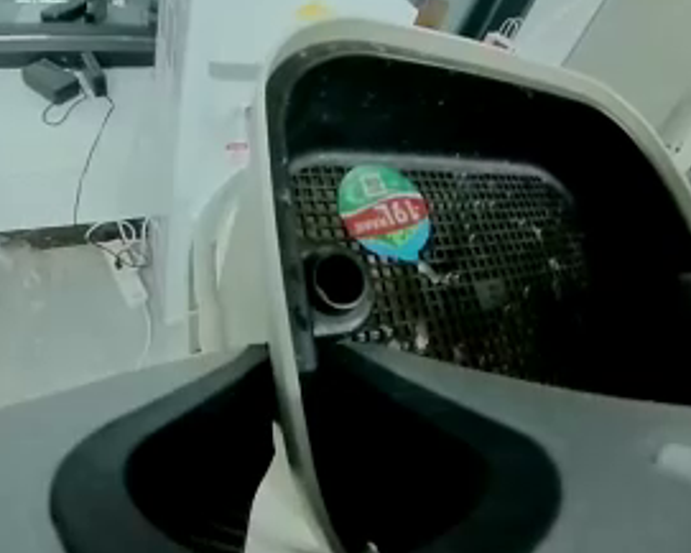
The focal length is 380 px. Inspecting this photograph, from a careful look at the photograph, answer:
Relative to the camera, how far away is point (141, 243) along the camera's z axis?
986 mm

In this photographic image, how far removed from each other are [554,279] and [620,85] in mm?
1355

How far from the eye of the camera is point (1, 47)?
60.7cm

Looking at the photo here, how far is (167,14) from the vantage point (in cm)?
41.6

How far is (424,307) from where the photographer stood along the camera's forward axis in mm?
181

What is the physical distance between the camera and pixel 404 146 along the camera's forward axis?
190mm

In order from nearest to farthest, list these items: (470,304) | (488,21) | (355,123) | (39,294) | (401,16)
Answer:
(355,123), (470,304), (401,16), (39,294), (488,21)

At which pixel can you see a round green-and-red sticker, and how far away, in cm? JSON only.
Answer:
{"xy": [386, 212], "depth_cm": 18.2}

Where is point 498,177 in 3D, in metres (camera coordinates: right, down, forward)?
(0.094, -0.056, 0.224)

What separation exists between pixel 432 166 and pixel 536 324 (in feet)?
0.339

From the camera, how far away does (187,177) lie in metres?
0.519

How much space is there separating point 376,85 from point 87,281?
101.4 centimetres

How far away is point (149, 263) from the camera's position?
0.993m

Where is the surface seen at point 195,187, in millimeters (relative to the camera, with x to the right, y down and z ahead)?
(-230, -130, 551)

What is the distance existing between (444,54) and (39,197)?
3.143 ft

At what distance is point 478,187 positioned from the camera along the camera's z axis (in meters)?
0.215

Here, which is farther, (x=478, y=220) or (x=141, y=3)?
(x=141, y=3)

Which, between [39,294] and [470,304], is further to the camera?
[39,294]
